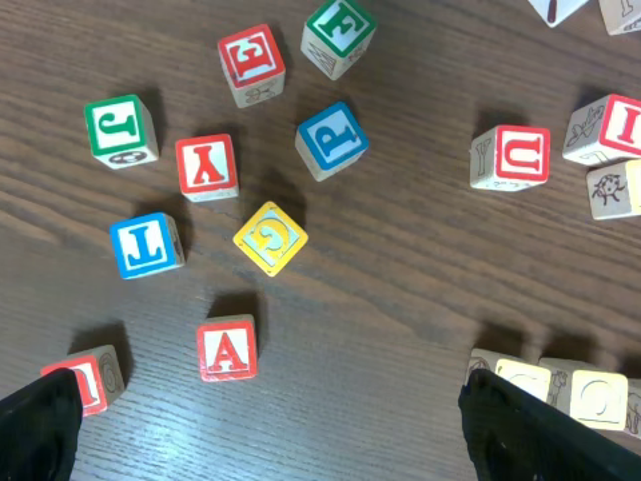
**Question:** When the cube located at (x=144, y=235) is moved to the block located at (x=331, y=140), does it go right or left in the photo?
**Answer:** right

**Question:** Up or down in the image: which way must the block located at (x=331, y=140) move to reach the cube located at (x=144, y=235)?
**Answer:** down

